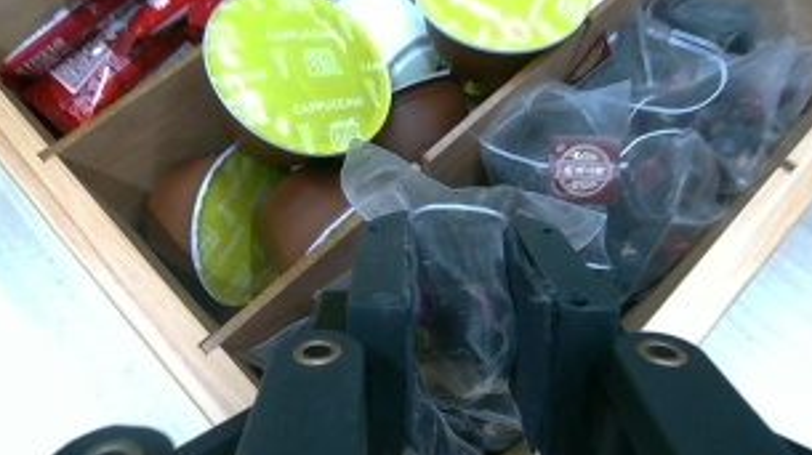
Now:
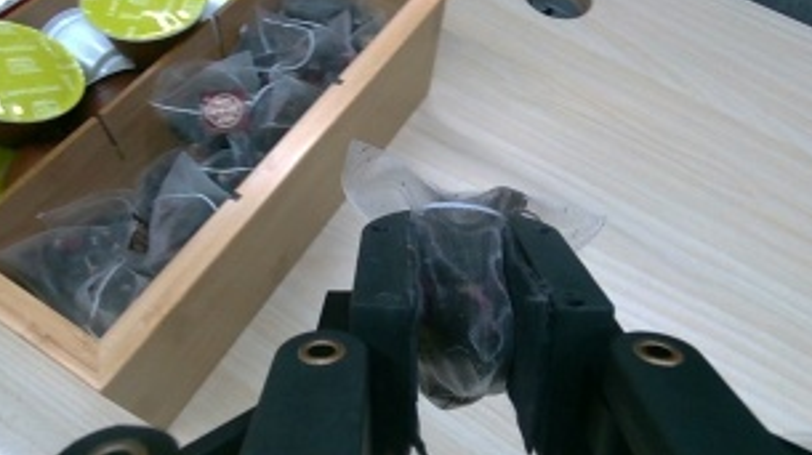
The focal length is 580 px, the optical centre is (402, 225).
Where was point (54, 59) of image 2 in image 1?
[358, 55]
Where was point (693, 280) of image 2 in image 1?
out of view
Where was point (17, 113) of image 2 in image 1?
[310, 139]
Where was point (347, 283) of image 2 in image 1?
hidden
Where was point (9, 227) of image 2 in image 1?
[279, 312]
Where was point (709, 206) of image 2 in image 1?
out of view
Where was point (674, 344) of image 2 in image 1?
on the gripper
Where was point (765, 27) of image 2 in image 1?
out of view
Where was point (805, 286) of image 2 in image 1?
out of view
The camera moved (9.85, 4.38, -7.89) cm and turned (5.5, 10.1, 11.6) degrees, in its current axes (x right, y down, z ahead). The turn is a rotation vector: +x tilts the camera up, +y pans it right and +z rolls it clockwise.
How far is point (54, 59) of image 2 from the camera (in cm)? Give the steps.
Match in image 1: (358, 55)
Lens distortion: small
With the camera's turn undone = (358, 55) rotated by (-5.5, -10.1, -11.6) degrees = (227, 132)
Disparity in x = 227 − 54 = 173 px
Pixels from centre = 227 − 402 = -175 px
Depth = (focal length × move right − pixels from centre × move ahead) ÷ disparity = (580 × 9.85 − (-175) × (-7.89)) ÷ 173 = (5713 − 1380.75) ÷ 173 = 4332.25 ÷ 173 = 25.0 cm
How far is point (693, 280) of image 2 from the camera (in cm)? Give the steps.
Match in image 1: out of view, so can't triangulate
Estimated depth ≈ 30.3 cm
